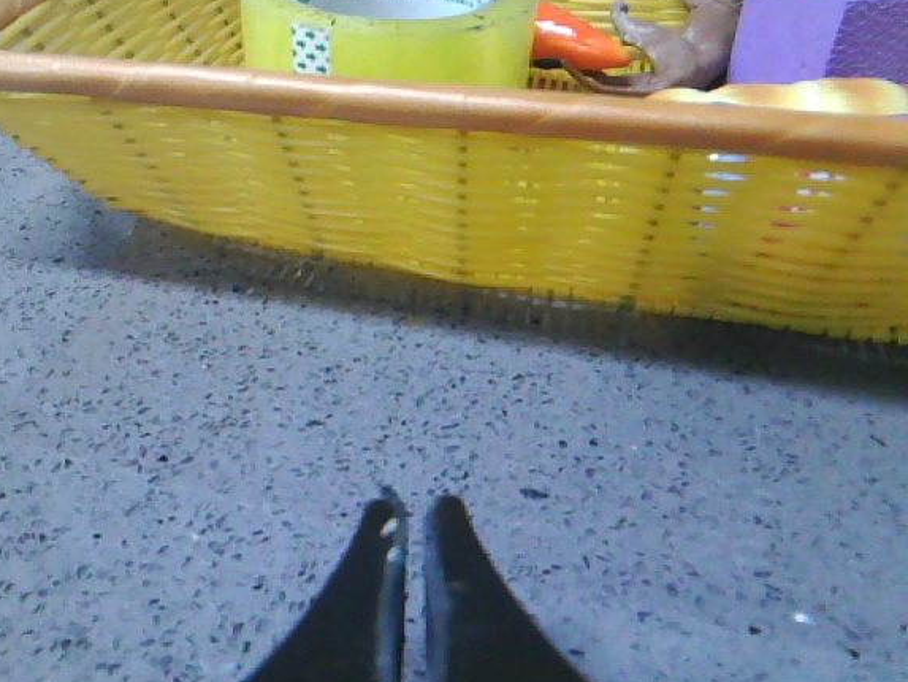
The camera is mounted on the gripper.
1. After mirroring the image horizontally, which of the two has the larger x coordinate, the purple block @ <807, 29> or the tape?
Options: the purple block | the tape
the tape
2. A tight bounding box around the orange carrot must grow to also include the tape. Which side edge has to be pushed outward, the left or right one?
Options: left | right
left
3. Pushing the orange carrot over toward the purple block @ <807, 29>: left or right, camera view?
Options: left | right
right
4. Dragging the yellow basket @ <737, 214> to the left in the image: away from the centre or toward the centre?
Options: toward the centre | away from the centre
toward the centre
